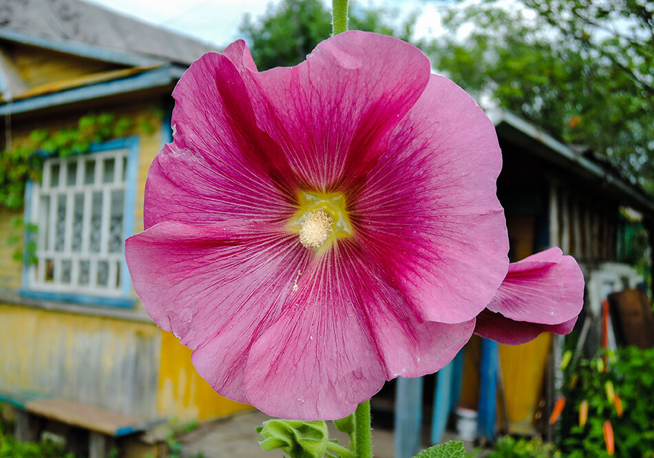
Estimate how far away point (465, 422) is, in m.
4.855
